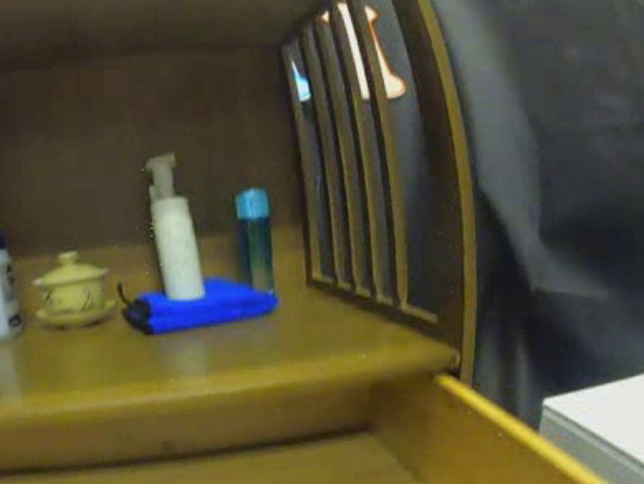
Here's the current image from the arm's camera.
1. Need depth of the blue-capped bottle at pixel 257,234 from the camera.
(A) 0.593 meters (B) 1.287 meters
A
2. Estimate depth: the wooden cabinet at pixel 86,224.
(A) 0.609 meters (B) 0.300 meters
A
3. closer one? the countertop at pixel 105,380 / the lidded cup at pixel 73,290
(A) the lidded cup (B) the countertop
B
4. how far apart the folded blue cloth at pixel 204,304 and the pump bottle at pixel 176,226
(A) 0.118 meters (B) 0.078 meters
A
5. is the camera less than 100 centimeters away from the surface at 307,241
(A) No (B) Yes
B
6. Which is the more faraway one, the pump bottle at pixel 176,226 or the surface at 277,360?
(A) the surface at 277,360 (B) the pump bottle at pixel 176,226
B
